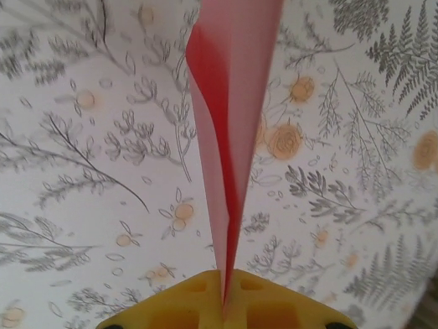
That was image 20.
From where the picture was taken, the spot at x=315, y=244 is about 29.1 centimetres away.
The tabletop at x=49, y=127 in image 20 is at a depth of 16.9 centimetres.
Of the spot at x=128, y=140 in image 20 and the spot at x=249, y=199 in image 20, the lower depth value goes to the spot at x=128, y=140 in image 20.
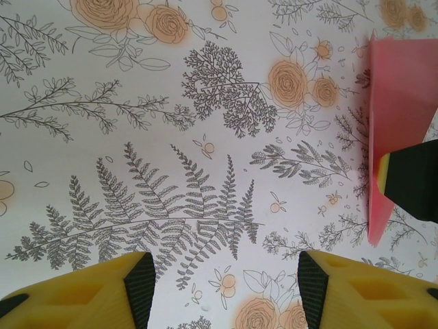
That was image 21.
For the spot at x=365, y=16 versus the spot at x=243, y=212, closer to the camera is the spot at x=243, y=212.
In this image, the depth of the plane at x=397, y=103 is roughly 26.1 centimetres.
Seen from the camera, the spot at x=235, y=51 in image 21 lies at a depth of 20.6 centimetres.
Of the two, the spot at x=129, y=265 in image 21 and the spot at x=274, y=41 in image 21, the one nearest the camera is the spot at x=129, y=265 in image 21.
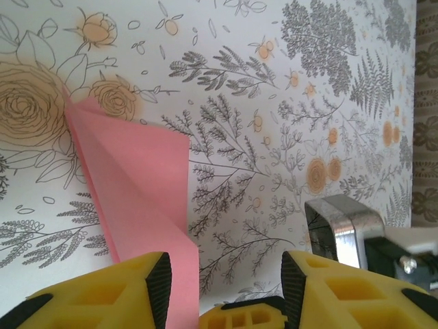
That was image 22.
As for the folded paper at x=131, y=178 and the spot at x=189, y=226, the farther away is the spot at x=189, y=226.
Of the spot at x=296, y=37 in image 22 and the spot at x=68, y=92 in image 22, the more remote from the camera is the spot at x=296, y=37 in image 22.
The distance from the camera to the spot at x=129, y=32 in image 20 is 17.1 centimetres.
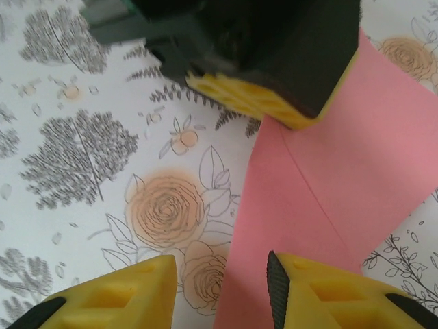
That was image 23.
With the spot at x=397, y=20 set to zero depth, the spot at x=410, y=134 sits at -5.1 centimetres.
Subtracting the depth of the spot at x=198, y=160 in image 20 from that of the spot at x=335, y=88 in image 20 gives 3.3 centimetres.
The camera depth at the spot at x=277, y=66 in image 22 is 24.2 centimetres.
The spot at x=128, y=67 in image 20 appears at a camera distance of 17.7 centimetres.
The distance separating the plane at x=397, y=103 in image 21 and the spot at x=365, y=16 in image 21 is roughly 9.4 centimetres.
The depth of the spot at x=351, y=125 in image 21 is 25.5 centimetres.
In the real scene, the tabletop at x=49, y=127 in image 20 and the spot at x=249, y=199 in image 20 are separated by 14.0 centimetres, point to point.
